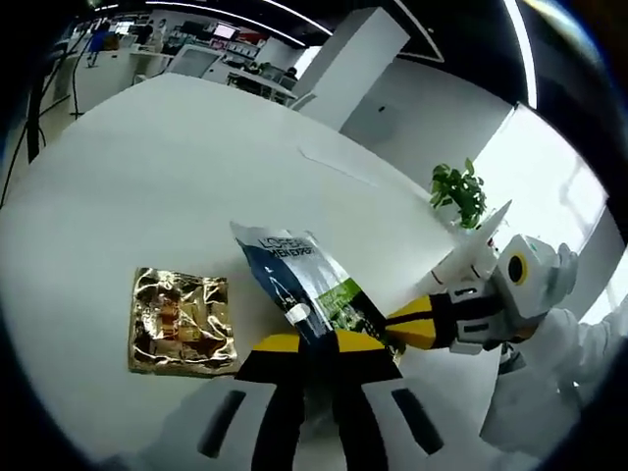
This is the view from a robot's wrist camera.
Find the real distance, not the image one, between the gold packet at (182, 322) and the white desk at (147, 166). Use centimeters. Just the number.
16.4
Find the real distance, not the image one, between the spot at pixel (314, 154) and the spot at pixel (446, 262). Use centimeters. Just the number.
35.3
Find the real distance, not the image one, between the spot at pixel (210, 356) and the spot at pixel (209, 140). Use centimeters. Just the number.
27.5
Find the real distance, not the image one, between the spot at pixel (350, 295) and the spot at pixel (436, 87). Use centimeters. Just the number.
346.8
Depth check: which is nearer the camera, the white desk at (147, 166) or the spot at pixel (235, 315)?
spot at pixel (235, 315)
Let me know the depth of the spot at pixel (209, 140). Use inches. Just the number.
9.7
